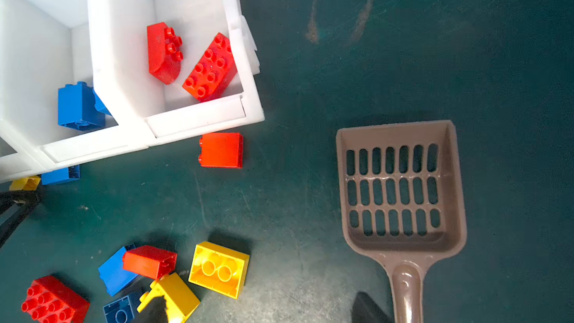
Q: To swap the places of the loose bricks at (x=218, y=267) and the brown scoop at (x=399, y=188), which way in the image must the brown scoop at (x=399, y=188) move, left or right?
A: left
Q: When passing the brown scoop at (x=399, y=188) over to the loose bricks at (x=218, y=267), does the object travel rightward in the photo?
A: no
